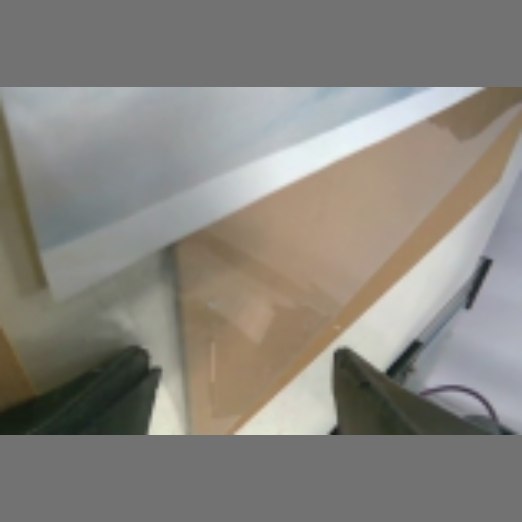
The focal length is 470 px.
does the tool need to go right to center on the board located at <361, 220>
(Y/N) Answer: Y
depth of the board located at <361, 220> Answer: The board located at <361, 220> appears at a camera distance of 23.5 cm.
